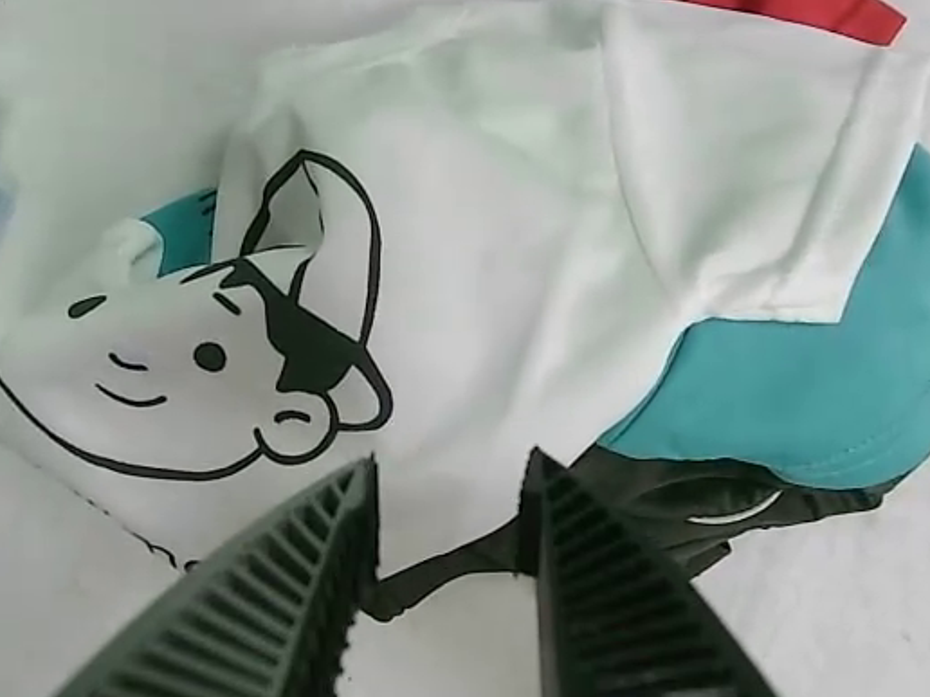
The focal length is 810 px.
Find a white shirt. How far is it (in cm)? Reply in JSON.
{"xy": [485, 204], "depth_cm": 22.2}
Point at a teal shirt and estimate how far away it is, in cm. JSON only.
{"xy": [842, 404], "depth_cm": 21.5}
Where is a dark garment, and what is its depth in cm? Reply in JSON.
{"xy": [689, 506], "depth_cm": 24.9}
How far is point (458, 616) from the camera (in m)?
0.302
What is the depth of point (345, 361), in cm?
21.5
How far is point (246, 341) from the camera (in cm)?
21.6
